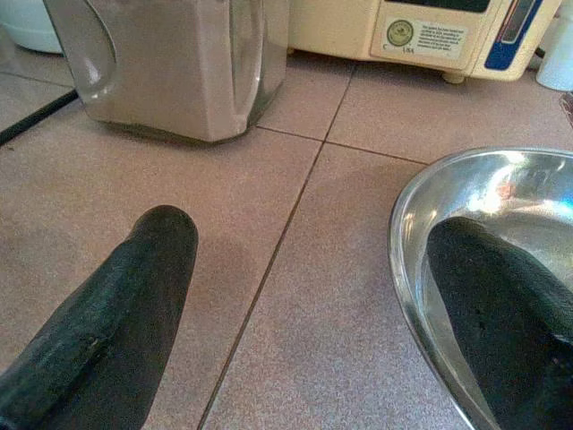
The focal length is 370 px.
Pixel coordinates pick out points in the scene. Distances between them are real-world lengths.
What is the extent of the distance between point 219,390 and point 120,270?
82 mm

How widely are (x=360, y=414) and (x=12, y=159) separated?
0.240m

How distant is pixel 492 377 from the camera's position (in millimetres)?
73

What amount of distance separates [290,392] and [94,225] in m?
0.129

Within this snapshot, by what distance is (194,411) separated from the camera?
126 mm

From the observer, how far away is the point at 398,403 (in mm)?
129

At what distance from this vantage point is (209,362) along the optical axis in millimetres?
139

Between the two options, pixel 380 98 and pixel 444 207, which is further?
pixel 380 98

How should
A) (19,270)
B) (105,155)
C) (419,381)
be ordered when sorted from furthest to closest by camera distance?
(105,155) > (19,270) > (419,381)

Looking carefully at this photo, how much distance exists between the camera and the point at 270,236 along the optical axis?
0.185 meters

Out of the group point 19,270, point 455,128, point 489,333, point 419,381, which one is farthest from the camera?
point 455,128

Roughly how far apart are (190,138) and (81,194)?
0.234 ft

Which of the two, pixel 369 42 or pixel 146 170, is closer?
pixel 146 170

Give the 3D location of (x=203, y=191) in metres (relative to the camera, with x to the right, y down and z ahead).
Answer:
(-0.049, -0.014, 0.208)

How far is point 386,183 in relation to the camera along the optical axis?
0.219 m

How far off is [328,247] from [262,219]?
39mm

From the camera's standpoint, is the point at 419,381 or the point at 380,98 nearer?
the point at 419,381

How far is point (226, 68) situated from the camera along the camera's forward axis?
0.637 ft

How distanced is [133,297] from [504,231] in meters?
0.187

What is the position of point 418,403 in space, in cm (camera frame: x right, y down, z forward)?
(4.6, 6.7, 13.0)

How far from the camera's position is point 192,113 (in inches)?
8.23

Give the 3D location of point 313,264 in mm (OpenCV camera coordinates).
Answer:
(12, 23, 174)

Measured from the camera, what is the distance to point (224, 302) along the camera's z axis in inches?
6.20
